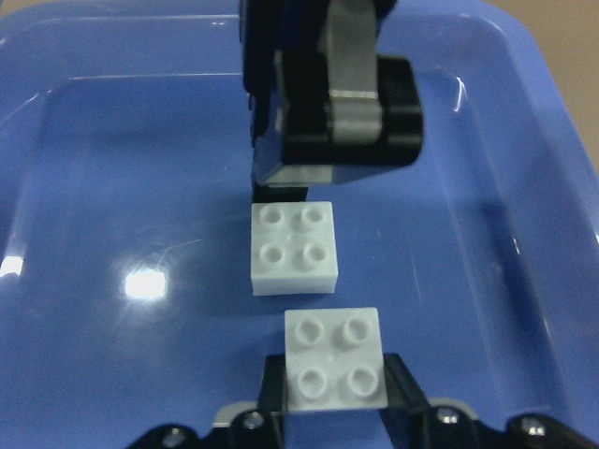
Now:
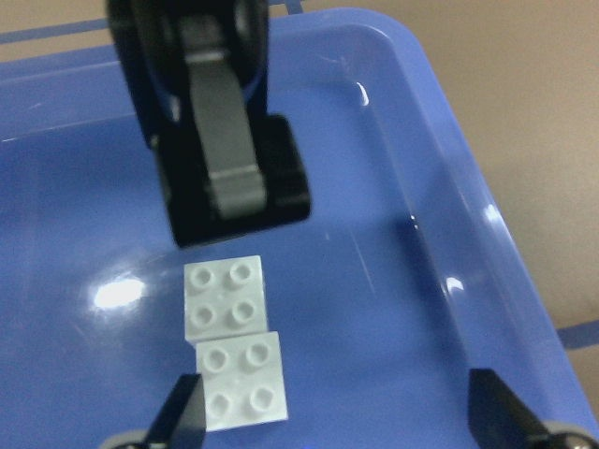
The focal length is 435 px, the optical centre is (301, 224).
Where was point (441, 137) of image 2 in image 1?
[549, 124]
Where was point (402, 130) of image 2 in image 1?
[502, 120]
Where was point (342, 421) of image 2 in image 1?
hidden
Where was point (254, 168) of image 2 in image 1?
moved
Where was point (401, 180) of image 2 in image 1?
[493, 170]
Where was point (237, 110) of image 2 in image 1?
moved
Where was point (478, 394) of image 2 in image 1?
on the gripper
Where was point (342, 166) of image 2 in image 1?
[431, 149]
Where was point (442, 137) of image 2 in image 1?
[550, 123]
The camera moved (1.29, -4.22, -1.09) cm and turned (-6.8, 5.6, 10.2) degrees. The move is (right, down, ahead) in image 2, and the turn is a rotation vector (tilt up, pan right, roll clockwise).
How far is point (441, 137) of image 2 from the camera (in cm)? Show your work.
Same point in image 1: (549, 124)
Lens distortion: small
With the camera's turn undone = (549, 124) rotated by (6.8, -5.6, -10.2) degrees = (479, 35)
Parallax in y = 35 - 137 = -102 px
Pixels from centre = 35 - 224 = -189 px
Depth = (focal length * move down - pixels from centre * move ahead) / parallax = (435 * (-4.22) - (-189) * (-1.09)) / (-102) = (-1835.7 - 206.01) / (-102) = -2041.71 / (-102) = 20.0 cm
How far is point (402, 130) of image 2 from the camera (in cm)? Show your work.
Same point in image 1: (502, 120)
Lens distortion: small
With the camera's turn undone = (502, 120) rotated by (6.8, -5.6, -10.2) degrees = (434, 38)
Parallax in y = 38 - 130 = -92 px
Pixels from centre = 38 - 224 = -186 px
Depth = (focal length * move down - pixels from centre * move ahead) / parallax = (435 * (-4.22) - (-186) * (-1.09)) / (-92) = (-1835.7 - 202.74) / (-92) = -2038.44 / (-92) = 22.2 cm
